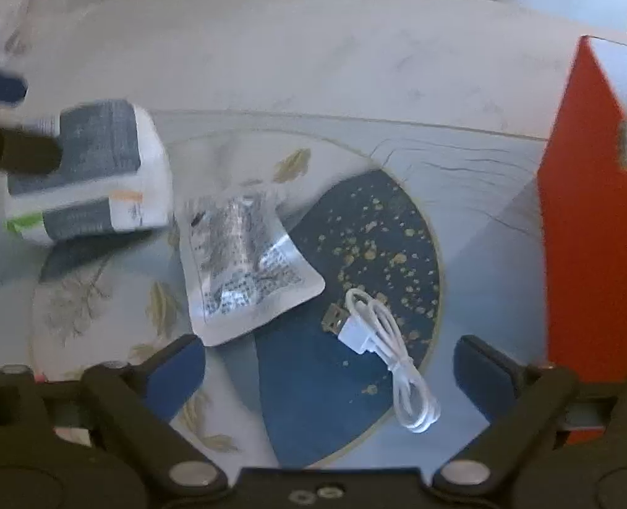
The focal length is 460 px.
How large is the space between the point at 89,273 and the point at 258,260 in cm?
11.1

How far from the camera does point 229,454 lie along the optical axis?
192 mm

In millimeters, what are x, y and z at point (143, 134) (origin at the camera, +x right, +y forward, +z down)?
(-105, 264, -73)

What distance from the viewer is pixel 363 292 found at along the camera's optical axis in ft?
0.751

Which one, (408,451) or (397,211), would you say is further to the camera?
(397,211)

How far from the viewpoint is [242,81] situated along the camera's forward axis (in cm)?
37.9

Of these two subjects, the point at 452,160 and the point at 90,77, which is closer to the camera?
the point at 452,160

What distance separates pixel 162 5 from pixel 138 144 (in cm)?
38.0

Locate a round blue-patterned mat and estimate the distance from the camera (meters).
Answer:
(360, 244), 0.260 meters

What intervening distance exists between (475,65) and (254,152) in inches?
8.79

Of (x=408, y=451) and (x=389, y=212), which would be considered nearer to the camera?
(x=408, y=451)

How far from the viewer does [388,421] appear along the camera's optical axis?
197 millimetres

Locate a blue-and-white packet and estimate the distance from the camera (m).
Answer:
(94, 176), 0.261 m

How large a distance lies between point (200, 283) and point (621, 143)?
0.688 feet

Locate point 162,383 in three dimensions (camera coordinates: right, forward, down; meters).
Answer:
(-0.037, 0.107, 0.032)

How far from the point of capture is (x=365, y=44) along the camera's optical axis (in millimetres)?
411

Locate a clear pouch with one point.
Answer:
(243, 263)

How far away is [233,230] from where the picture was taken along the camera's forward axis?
25.0 cm

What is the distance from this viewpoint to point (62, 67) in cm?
44.6

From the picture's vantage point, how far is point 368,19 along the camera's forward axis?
44.6 cm

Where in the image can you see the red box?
[614, 244]

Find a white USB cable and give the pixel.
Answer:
(385, 337)
